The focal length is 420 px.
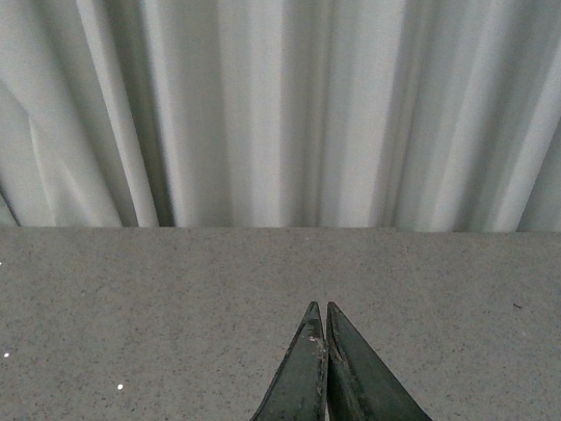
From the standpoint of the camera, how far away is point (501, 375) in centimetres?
39.5

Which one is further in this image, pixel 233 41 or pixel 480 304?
pixel 233 41

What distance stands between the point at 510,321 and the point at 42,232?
0.624 meters

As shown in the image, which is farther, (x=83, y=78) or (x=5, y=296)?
(x=83, y=78)

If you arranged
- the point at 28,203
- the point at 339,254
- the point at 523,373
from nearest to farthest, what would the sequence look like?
1. the point at 523,373
2. the point at 339,254
3. the point at 28,203

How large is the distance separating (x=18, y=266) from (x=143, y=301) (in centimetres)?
19.1

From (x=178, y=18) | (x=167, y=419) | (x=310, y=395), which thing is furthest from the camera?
(x=178, y=18)

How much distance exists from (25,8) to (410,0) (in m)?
0.420

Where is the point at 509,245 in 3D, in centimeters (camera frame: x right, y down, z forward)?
(32.2, 5.0, 57.9)

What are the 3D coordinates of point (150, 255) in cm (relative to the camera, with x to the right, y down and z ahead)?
(-17.4, 6.0, 55.0)

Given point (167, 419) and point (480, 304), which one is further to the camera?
point (480, 304)

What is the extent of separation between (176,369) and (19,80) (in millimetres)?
370

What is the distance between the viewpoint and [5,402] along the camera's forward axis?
1.200 ft

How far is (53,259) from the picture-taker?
542 millimetres

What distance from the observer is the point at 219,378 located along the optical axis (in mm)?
389

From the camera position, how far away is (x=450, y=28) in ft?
1.645

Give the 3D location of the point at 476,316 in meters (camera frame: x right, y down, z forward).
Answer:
(0.220, 0.119, 0.461)

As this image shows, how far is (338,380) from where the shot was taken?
78 mm

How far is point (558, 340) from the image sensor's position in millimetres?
432

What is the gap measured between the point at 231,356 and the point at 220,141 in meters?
0.304

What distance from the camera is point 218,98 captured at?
55.5 cm

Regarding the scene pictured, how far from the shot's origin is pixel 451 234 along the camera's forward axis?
23.79 inches

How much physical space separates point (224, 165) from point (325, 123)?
159 millimetres
